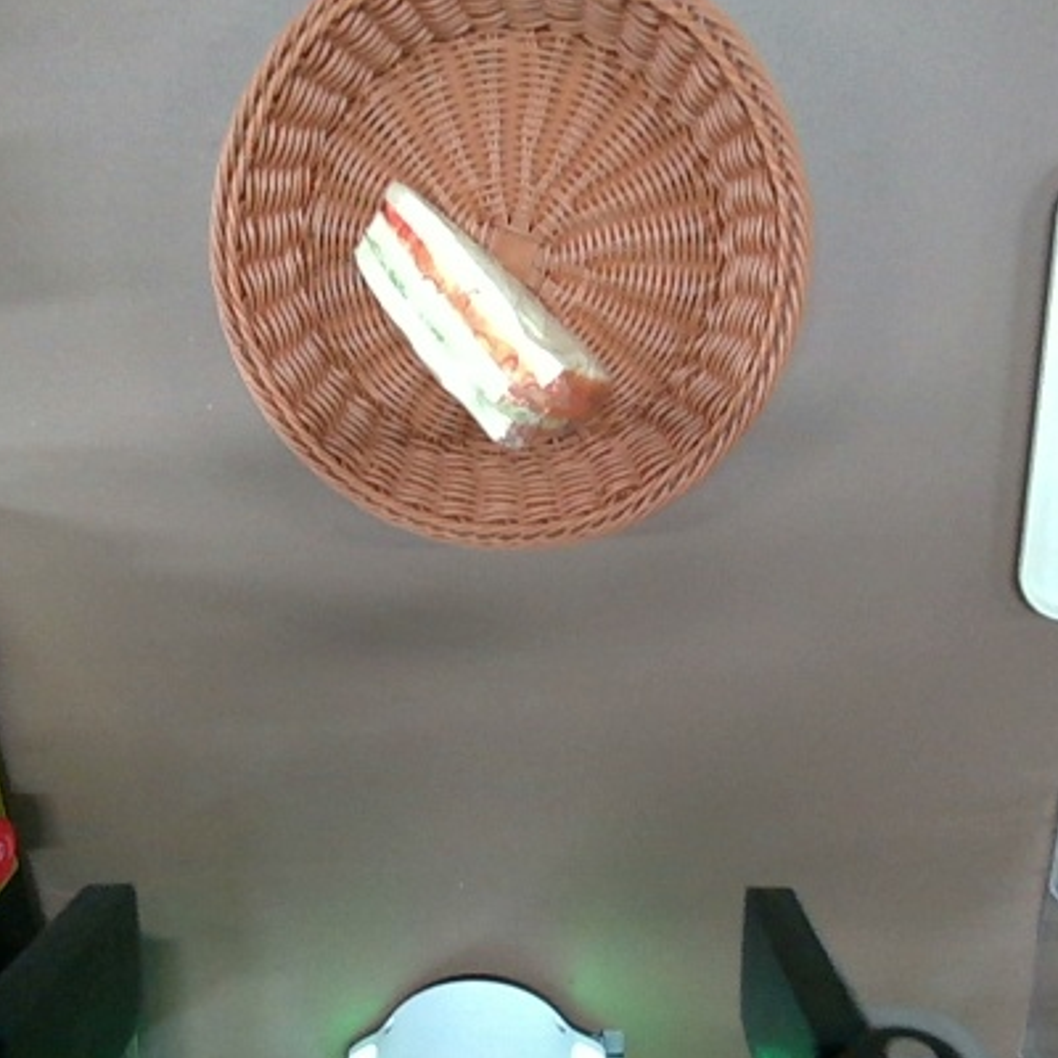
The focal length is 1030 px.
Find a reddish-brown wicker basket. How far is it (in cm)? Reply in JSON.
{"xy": [337, 432], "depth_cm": 55.5}
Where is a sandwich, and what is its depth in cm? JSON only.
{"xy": [472, 324], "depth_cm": 47.4}
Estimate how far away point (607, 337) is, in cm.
55.5
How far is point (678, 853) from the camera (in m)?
0.693
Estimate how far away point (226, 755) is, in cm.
67.1
